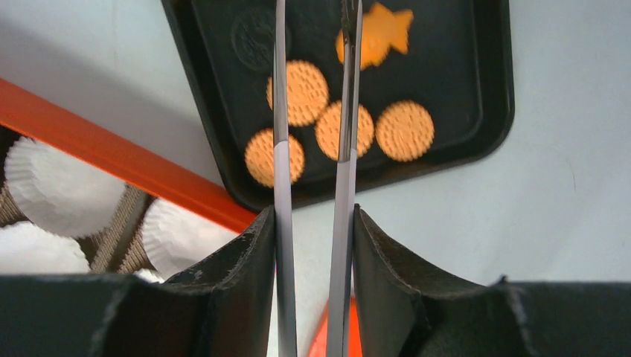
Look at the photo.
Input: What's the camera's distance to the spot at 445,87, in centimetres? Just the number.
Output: 26.8
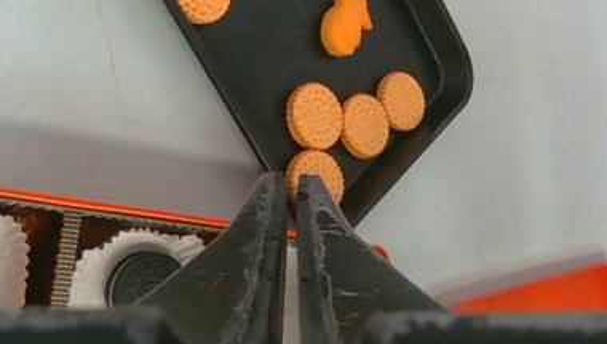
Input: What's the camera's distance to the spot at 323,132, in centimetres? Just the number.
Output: 49.3
